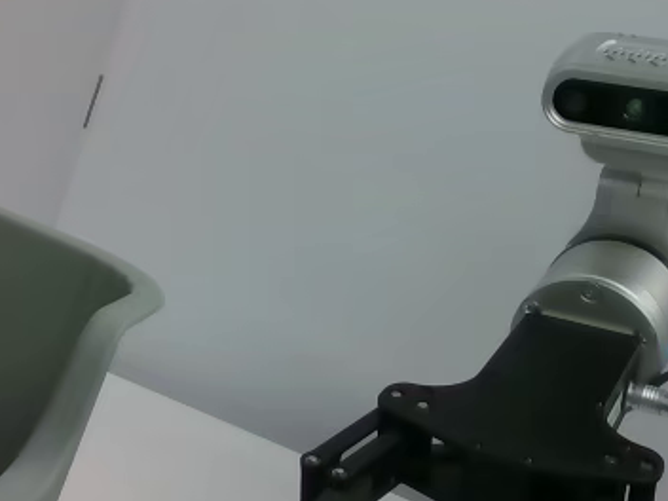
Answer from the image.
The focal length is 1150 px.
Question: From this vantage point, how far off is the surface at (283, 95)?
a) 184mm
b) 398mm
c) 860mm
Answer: c) 860mm

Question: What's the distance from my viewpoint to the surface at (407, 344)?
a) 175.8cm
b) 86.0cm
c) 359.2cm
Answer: b) 86.0cm

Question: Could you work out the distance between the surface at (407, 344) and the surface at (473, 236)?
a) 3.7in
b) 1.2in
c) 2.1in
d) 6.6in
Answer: a) 3.7in

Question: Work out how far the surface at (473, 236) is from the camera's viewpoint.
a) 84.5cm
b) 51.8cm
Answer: a) 84.5cm

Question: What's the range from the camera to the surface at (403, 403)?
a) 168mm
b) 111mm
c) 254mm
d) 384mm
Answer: d) 384mm

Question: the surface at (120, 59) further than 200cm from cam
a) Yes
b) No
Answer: b) No

